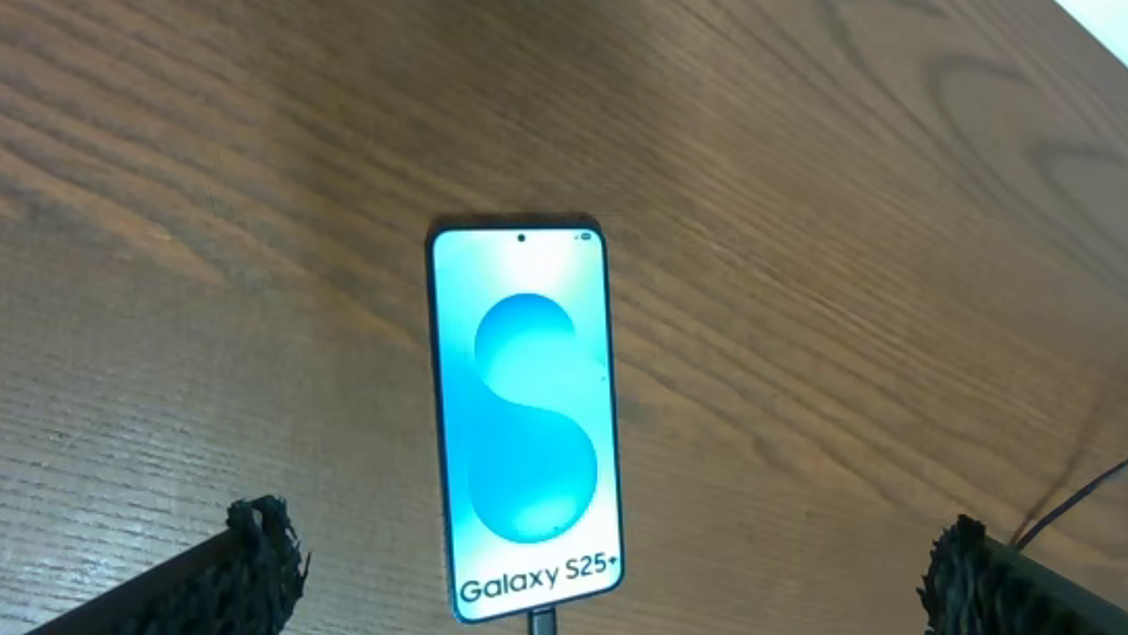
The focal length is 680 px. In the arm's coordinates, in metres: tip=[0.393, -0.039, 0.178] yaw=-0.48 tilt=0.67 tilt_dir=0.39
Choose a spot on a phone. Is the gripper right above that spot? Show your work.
Phone: at (519, 282)
Going straight down, the gripper lands at: (388, 431)
Offset right in the image ≈ 0.047 m
Offset up in the image ≈ 0.058 m
Image right, in the arm's axes = (cos(yaw), sin(yaw)) = (cos(-0.48), sin(-0.48)) = (0.887, -0.462)
Image up, in the arm's axes = (-sin(yaw), cos(yaw)) = (0.462, 0.887)
Move = offset right × image right + offset up × image up = 0.047 × (0.887, -0.462) + 0.058 × (0.462, 0.887) = (0.068, 0.030) m
New position = tip + move = (0.393, -0.039) + (0.068, 0.030) = (0.461, -0.009) m
Distance to move = √(0.068² + 0.030²) = 0.074 m
Lined up (within 0.02 m)? 0.074 ≥ 0.02, so no
